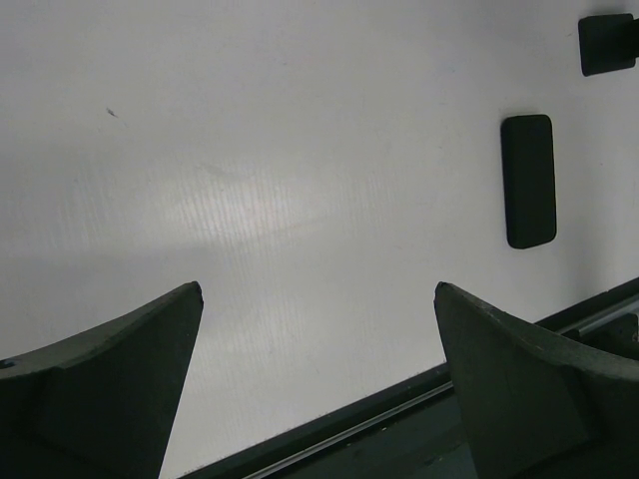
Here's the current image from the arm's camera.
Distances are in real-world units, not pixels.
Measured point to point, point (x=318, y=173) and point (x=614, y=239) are 49 centimetres apart.
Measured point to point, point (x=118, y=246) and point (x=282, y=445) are 21 centimetres apart.
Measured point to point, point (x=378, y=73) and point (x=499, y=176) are 19 centimetres apart.
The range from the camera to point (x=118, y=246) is 27 centimetres.
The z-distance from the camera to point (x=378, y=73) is 35 centimetres.
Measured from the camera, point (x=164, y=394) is 11 centimetres away.
